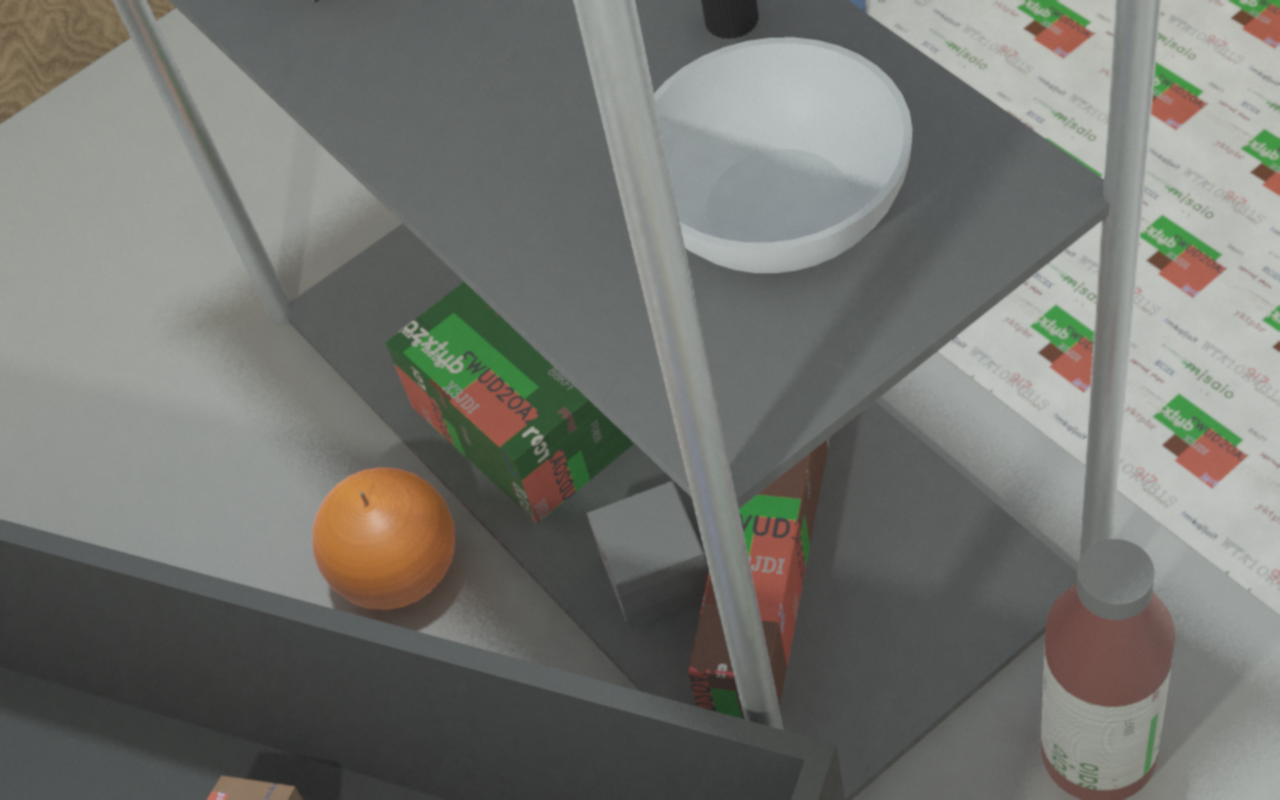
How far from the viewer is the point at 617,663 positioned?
98.2cm

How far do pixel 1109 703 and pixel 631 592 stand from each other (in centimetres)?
24.5

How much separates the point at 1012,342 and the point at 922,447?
47.47 inches

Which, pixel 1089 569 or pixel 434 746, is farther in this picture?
pixel 434 746

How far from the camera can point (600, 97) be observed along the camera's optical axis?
503mm

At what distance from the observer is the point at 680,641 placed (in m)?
0.984

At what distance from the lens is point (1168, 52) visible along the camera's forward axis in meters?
2.410

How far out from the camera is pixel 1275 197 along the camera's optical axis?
226.1 centimetres

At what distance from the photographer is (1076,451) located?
2108 mm

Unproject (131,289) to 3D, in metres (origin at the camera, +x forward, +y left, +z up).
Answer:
(1.181, 0.303, 0.066)

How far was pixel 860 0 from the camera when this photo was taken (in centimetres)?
247.2

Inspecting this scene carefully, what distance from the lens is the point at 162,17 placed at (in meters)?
1.315

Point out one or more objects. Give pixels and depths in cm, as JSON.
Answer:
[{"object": "bottle", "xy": [1106, 675], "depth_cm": 81.4}, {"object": "bowl", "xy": [782, 151], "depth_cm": 76.1}]

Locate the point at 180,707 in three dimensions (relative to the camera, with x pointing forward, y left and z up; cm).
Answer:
(98.7, 22.9, -15.3)

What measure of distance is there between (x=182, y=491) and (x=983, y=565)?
1.432ft

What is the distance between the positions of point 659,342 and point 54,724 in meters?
0.555

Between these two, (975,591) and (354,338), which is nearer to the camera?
(975,591)
